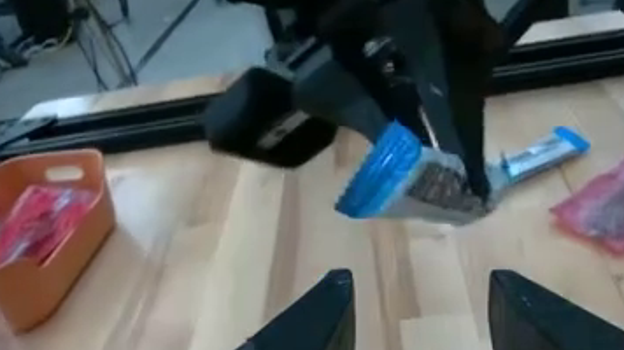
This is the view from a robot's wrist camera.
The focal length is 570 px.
[request] How far is the spot at pixel (442, 326) from me, looking through this camera? No need to be exact.
[reply] 327 millimeters
[request] Which of the spot at pixel (337, 118) or the spot at pixel (176, 177) is the shorter distance from the camera?
[reply] the spot at pixel (337, 118)
[request] Who is nearer to the camera, the spot at pixel (297, 319) or the spot at pixel (425, 256)?
[reply] the spot at pixel (297, 319)
[request] The spot at pixel (442, 326) is how far from the spot at pixel (425, 256)? No need to be exact.
[reply] 64 millimeters
[request] What's the camera's distance to the spot at pixel (219, 277)? No need to be exact.
[reply] 410 millimeters
[request] What distance is the spot at pixel (188, 279) from the camera at? No need to be exact.
[reply] 416 millimeters
[request] Please estimate how far the spot at pixel (337, 118) lies from the spot at pixel (176, 177). No need to be exact.
[reply] 340 millimeters
